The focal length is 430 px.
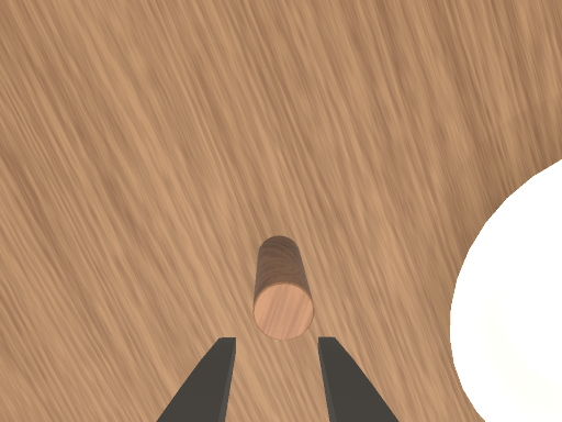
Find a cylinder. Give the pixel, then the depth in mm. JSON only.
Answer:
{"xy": [281, 290], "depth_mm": 175}

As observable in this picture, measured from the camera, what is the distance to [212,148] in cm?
24.7

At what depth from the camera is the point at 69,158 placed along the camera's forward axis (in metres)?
0.25

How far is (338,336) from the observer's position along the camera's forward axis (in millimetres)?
269

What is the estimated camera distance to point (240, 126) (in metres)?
0.24

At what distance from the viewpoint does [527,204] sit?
0.24 m

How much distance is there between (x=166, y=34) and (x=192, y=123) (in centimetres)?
4.9

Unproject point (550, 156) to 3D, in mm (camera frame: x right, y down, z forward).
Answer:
(157, -32, 253)

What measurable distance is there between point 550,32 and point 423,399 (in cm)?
23.0

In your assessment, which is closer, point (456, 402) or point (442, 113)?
point (442, 113)

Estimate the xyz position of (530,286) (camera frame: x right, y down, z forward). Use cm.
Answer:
(15.1, 4.5, 26.2)

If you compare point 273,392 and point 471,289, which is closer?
point 471,289

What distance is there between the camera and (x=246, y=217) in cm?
25.4

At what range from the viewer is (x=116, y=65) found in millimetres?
238

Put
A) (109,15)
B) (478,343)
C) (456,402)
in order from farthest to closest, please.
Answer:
(456,402) → (478,343) → (109,15)

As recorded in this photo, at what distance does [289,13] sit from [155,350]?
211 mm

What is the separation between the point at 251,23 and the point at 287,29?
0.76 inches

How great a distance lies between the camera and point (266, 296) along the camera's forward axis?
17.6 centimetres
